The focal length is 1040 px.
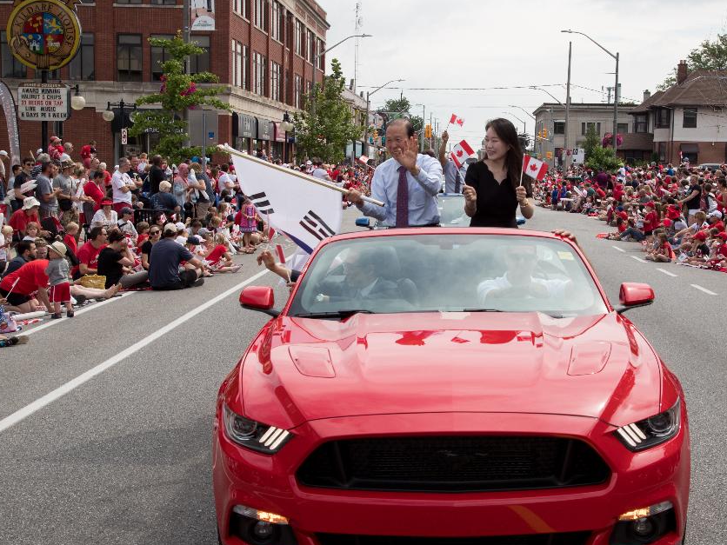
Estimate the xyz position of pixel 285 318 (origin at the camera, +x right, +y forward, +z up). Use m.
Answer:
(-0.38, 5.13, -0.23)

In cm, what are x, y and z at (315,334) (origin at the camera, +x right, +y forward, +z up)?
(-22, 470, -28)

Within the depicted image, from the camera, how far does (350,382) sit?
3969 mm

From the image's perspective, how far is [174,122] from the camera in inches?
1209

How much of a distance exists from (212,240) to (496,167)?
1382 centimetres

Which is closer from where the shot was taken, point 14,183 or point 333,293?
point 333,293

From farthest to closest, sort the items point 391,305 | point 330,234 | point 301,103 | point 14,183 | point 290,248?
point 301,103
point 290,248
point 14,183
point 330,234
point 391,305

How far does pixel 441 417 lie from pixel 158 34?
2091 inches

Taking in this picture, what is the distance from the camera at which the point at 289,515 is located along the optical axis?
3.72 metres

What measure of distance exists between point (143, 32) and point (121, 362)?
46733 millimetres

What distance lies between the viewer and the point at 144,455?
6.37 meters

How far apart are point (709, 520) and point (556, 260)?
153cm

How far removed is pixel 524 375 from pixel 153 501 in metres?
2.37

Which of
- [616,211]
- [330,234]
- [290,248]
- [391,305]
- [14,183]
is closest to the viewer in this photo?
[391,305]

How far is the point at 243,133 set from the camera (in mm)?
57013

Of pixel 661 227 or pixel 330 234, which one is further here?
pixel 661 227

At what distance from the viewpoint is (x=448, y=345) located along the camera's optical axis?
14.2ft

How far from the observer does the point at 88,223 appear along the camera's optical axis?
21.2 m

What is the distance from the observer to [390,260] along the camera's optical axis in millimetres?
5484

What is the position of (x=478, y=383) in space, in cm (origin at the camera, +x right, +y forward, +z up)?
(43, 389, -42)

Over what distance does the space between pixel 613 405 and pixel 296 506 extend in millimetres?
1213

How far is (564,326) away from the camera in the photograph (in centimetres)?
474

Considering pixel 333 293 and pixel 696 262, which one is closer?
pixel 333 293
